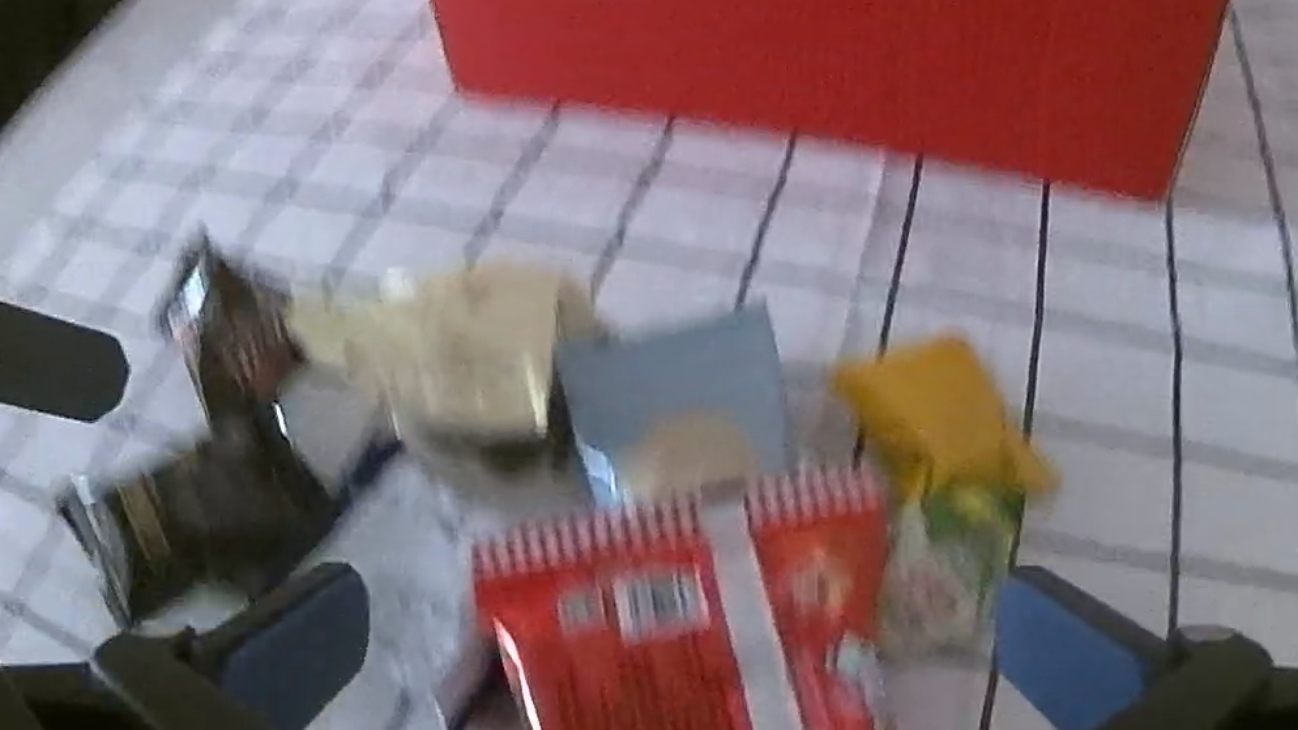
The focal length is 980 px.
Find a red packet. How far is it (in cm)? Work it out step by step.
Pixel: (688, 652)
Opposite edges: (522, 702), (876, 652)
Size in pixels = sqrt((876 - 522)^2 + (702 - 652)^2) = 358 px
Physical size ≈ 7.7 cm
Distance = focal length * physical size / size in pixels = 980 * 7.7 / 358 = 21.1 cm
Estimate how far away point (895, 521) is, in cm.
23.4
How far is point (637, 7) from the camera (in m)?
0.317
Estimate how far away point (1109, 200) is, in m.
0.324
